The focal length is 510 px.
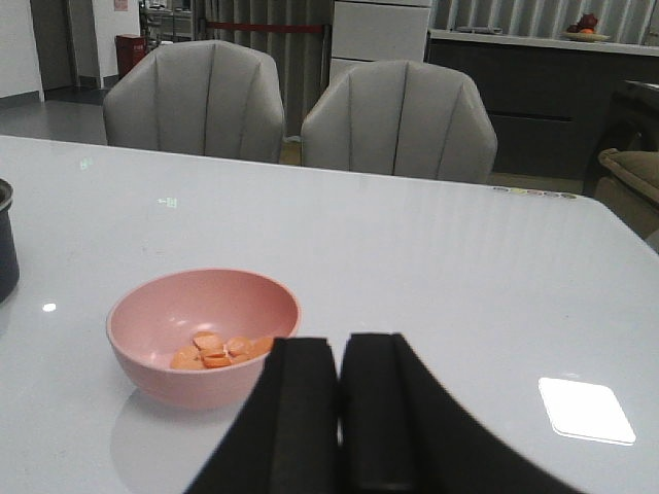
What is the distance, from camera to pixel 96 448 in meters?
0.324

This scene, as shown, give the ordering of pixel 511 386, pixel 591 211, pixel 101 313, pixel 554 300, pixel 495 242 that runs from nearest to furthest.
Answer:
pixel 511 386
pixel 101 313
pixel 554 300
pixel 495 242
pixel 591 211

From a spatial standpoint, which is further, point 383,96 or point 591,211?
point 383,96

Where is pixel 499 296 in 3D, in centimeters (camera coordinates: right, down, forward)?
(18.3, 6.5, 53.9)

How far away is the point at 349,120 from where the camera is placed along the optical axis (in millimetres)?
1302

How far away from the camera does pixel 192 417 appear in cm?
35.5

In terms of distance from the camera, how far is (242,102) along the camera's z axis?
4.450ft

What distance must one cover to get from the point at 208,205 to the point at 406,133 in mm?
733

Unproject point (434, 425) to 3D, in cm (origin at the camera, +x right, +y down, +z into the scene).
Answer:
(1.7, 3.0, 8.0)

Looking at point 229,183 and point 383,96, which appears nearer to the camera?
point 229,183

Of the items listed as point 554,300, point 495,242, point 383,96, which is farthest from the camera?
point 383,96

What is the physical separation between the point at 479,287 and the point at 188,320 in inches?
12.25

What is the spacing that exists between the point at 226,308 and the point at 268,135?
0.914 meters

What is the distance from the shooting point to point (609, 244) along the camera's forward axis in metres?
0.693

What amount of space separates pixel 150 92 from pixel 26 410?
115.5cm

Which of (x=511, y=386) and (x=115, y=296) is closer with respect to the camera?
(x=511, y=386)

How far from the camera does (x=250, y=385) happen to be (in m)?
0.336

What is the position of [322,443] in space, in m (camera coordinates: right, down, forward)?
(-0.001, 0.033, 0.081)

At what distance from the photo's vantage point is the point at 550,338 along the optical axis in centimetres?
47.6

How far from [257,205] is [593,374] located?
18.75 inches

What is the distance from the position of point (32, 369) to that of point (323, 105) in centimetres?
99.4

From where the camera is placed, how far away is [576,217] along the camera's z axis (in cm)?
77.7

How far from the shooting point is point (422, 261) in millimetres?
604
